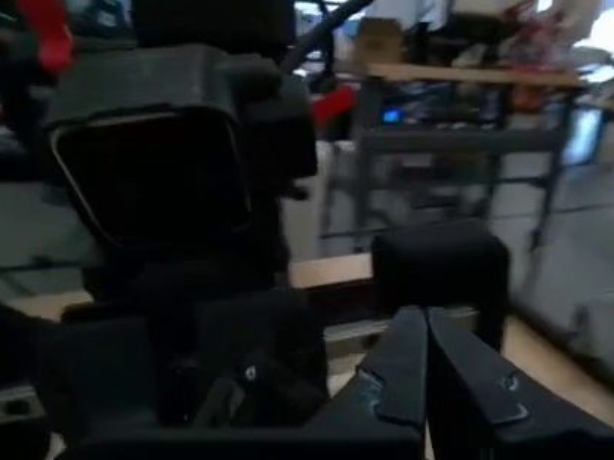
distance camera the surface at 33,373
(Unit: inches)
Looks like 4.8 inches.
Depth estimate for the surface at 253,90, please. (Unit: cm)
Close to 14.4 centimetres.
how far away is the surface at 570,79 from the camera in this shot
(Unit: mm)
It's 2061 millimetres away.
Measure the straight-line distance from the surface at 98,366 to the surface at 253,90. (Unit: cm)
It comes to 8.3 centimetres.
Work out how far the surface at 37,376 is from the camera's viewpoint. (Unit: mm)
Its depth is about 118 millimetres.
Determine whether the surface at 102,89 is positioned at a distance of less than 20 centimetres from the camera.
Yep
